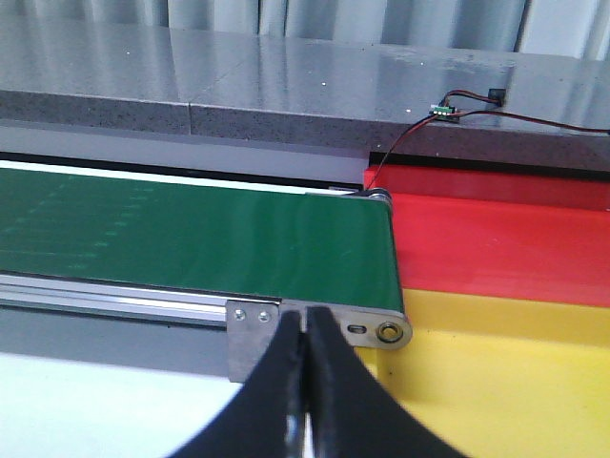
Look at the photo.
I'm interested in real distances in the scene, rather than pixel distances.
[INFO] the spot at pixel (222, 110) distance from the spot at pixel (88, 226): 0.248 m
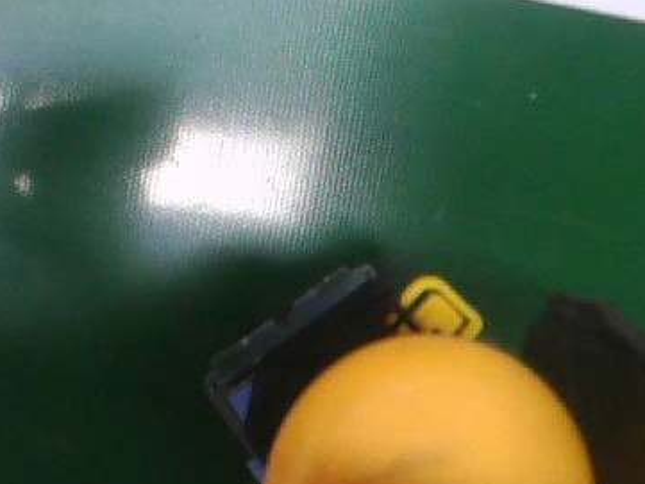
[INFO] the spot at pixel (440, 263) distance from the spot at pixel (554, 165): 0.031 m
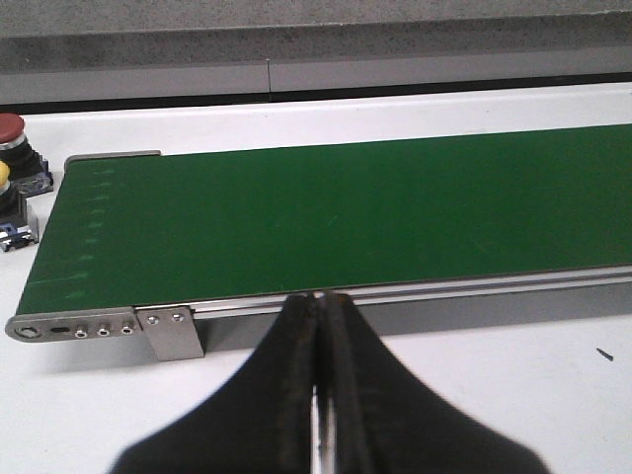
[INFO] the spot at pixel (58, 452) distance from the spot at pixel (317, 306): 0.297 m
